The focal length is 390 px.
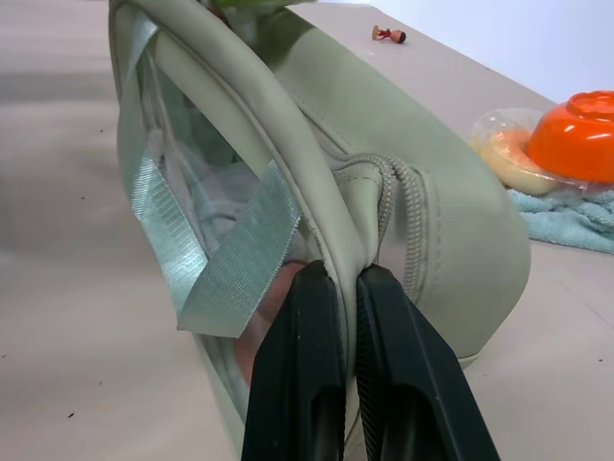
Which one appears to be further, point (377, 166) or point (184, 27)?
point (184, 27)

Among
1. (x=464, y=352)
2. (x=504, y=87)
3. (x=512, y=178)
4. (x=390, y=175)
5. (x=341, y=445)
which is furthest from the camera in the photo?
(x=504, y=87)

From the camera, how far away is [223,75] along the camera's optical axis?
117 mm

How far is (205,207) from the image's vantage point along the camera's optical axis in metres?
0.202

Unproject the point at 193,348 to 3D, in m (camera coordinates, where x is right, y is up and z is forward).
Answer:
(-0.065, -0.068, 0.219)

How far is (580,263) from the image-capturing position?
33.6 cm

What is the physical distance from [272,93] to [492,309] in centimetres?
9.1

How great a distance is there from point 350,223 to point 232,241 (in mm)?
41

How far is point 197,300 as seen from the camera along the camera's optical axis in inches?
5.04

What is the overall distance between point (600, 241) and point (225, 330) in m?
0.368

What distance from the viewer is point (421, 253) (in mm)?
99

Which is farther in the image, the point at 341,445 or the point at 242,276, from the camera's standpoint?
the point at 242,276

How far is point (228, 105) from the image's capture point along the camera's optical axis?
119 mm

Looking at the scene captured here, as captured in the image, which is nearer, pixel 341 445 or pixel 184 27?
pixel 341 445

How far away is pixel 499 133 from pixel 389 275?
0.384 meters

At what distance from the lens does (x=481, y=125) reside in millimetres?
422

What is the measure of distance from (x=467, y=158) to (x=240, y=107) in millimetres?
69

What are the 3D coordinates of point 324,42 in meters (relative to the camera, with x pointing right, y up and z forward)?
(0.007, 0.072, 0.147)

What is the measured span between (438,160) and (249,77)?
2.35 inches

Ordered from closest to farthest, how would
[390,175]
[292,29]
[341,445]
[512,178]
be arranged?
[341,445] → [390,175] → [292,29] → [512,178]

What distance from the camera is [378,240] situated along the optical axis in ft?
0.307

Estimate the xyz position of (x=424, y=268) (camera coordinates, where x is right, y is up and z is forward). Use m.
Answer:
(0.030, -0.010, 0.100)

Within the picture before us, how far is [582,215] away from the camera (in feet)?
1.127
